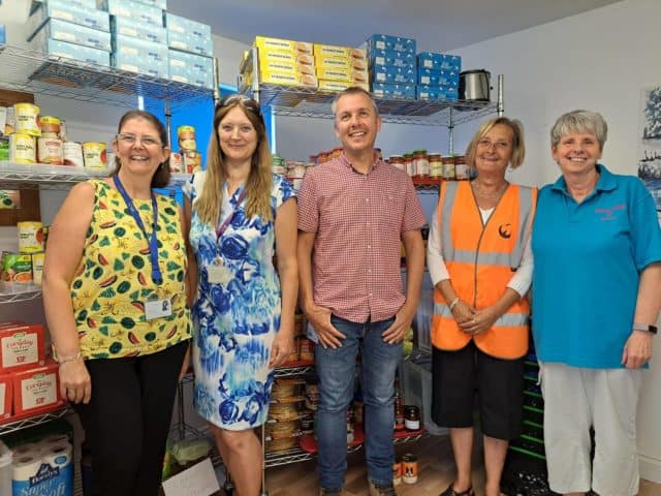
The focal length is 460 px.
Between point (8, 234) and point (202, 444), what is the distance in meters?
1.22

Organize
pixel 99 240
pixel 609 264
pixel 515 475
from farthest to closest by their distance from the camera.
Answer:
pixel 515 475
pixel 609 264
pixel 99 240

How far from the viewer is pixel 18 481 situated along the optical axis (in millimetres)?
1607

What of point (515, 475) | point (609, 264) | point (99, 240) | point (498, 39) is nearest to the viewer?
point (99, 240)

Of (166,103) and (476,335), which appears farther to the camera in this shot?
(166,103)

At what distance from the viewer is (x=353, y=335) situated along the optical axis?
1817 millimetres

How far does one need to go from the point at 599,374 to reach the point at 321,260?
1100 mm

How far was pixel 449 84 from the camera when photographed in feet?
8.27

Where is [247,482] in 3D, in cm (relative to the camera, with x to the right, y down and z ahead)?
(-30, 85, 167)

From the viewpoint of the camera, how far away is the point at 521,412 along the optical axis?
188cm

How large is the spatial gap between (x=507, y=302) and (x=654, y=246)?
1.72 ft

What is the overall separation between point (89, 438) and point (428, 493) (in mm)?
1487

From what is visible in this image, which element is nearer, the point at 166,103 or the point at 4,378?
the point at 4,378

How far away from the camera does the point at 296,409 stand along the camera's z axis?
88.7 inches

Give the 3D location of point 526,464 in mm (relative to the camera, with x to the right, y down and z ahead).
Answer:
(863, 954, 2031)

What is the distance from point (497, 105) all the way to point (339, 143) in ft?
4.13

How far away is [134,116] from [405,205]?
3.47 feet

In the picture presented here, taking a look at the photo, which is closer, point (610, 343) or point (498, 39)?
point (610, 343)

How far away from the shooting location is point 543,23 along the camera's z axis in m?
2.66

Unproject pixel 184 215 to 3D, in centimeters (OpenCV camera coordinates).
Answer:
(-53, -12, 168)

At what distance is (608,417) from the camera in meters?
1.66

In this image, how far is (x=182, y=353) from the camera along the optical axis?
5.13 ft

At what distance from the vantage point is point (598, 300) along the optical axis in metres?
1.65
